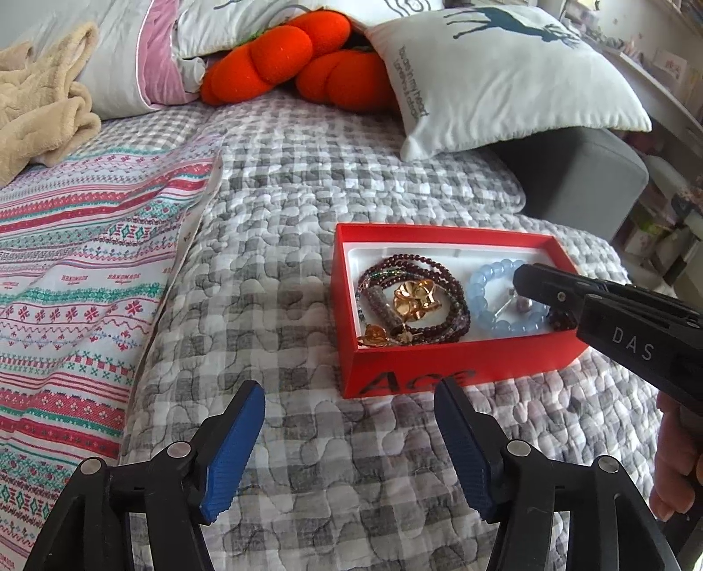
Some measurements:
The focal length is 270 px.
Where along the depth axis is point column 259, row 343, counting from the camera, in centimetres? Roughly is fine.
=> The depth of point column 259, row 343 is 20 cm.
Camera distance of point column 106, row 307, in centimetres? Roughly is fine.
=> From where the picture was taken, point column 106, row 307 is about 25 cm away.
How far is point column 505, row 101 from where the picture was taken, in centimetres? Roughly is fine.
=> The camera sees point column 505, row 101 at a depth of 33 cm.
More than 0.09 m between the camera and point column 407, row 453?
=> Yep.
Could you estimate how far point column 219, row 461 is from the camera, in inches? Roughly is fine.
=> Measured from the camera, point column 219, row 461 is 3 in away.
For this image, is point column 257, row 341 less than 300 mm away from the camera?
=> Yep.
